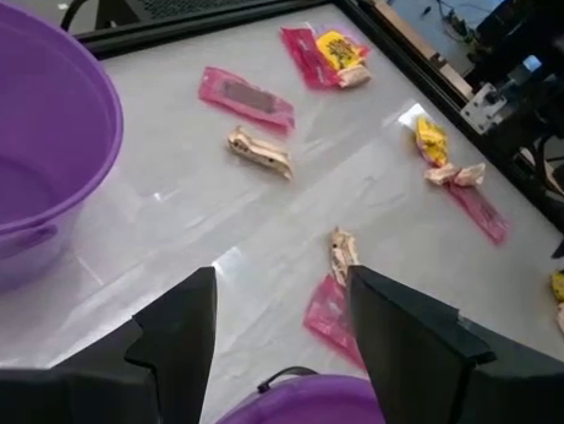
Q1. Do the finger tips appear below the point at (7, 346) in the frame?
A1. no

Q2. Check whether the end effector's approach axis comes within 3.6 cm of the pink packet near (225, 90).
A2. no

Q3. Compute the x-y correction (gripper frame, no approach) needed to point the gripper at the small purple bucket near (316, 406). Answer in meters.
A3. right by 0.020 m and down by 0.074 m

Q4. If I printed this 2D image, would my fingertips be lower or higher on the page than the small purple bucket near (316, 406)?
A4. higher

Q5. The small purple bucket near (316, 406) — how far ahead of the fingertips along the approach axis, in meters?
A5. approx. 0.033 m

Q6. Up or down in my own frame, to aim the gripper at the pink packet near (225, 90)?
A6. up

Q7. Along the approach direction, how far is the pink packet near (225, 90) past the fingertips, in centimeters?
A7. approx. 35.9 cm

